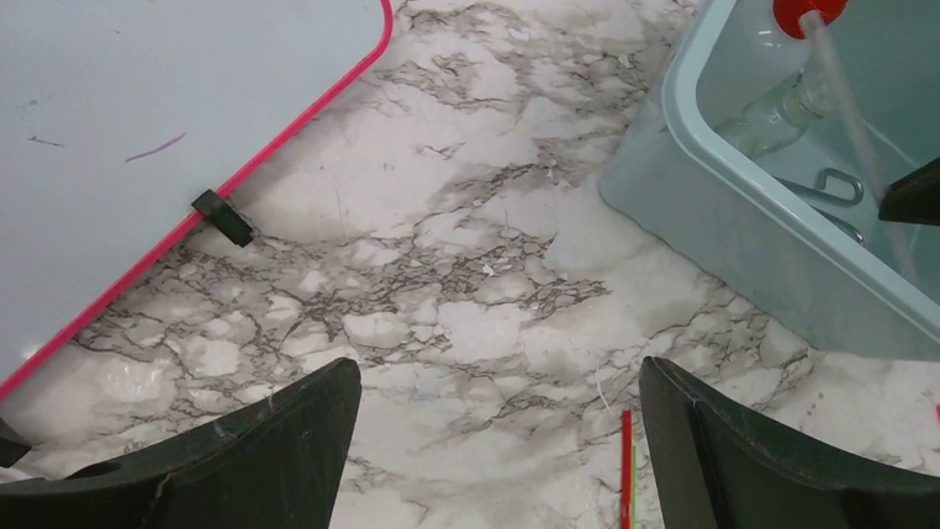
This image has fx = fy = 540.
Input: left or right for the teal bin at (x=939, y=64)
Reply in plain English.
Output: For the teal bin, it's right.
Input: how far forward must the claw go to be level with the teal bin
Reply in plain English.
Output: I'd say 0.281m.
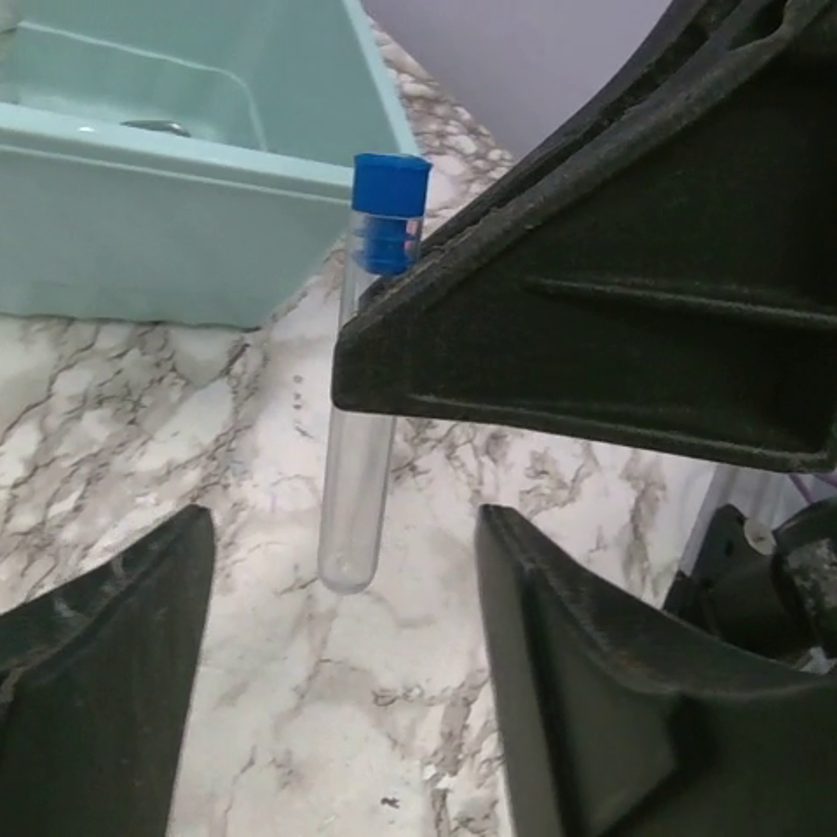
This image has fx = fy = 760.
Input: how far forward must the claw go to be level with the blue cap
Reply in plain English.
Output: I'd say 0.029m.
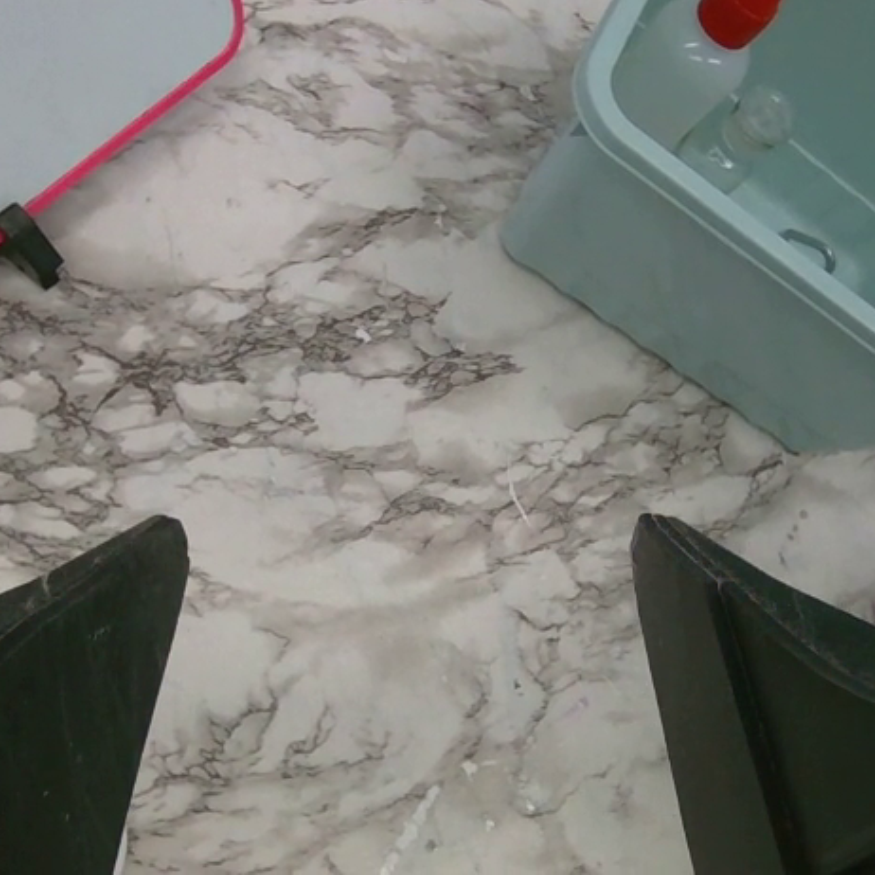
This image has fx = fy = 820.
Input: how far forward must the claw go to be level with the red cap
Reply in plain English.
Output: I'd say 0.336m.
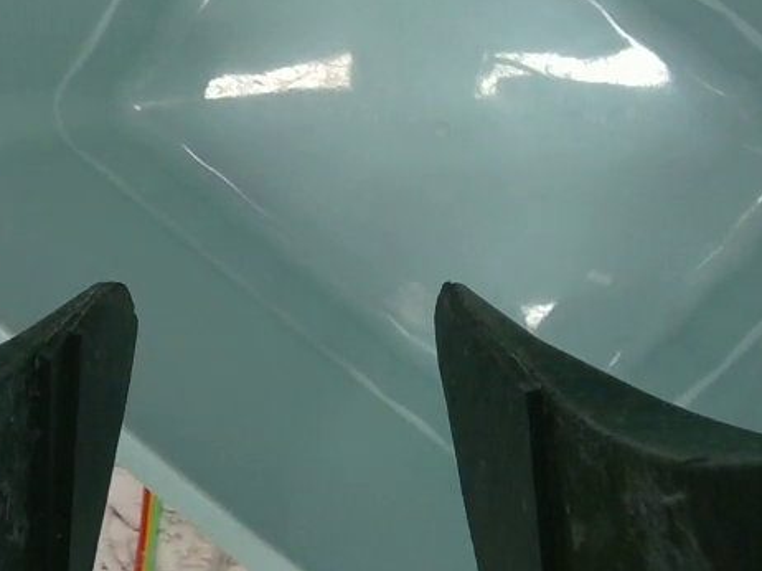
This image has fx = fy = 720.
Input: how far forward must the claw go to be level with the teal bin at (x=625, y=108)
Reply in plain English.
Output: I'd say 0.126m.
